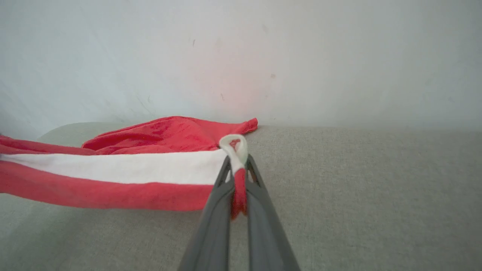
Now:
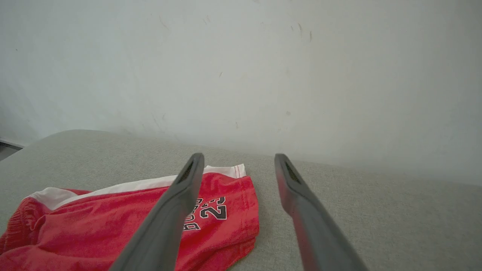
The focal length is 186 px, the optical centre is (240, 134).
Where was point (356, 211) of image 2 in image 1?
[343, 173]
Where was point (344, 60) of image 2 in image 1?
[325, 3]
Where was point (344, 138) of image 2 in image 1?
[336, 96]
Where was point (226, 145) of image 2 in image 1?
[216, 119]
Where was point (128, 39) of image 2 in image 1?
[91, 19]
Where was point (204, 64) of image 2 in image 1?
[174, 34]
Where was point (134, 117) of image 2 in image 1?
[122, 103]
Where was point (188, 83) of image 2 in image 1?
[163, 58]
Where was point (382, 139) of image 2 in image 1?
[378, 91]
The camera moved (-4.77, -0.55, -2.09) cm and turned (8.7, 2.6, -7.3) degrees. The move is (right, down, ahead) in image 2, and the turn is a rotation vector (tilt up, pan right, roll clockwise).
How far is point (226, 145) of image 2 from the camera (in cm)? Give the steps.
Match in image 1: (216, 119)
Lens distortion: small
With the camera's turn undone = (216, 119) rotated by (-8.7, -2.6, 7.3) degrees = (208, 144)
Parallax in x = 208 − 226 = -18 px
Pixels from centre = 208 − 240 = -32 px
Depth = (focal length × move right − pixels from centre × move ahead) / parallax = (186 × (-4.77) − (-32) × (-2.09)) / (-18) = (-887.22 − 66.88) / (-18) = -954.1 / (-18) = 53.0 cm
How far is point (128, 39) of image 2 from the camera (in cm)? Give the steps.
Match in image 1: (91, 19)
Lens distortion: too large to triangulate
Estimated depth ≈ 43.9 cm
